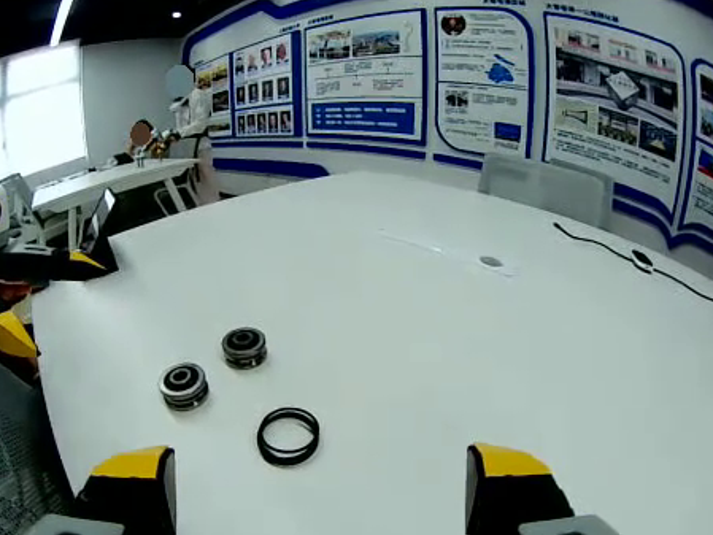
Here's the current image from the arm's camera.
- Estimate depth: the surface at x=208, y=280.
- about 44 cm
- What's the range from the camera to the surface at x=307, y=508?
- about 17 cm
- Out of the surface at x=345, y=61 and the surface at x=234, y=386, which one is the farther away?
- the surface at x=345, y=61
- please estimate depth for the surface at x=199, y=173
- about 225 cm
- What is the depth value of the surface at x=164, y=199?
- about 200 cm
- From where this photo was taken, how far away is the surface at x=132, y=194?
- about 188 cm
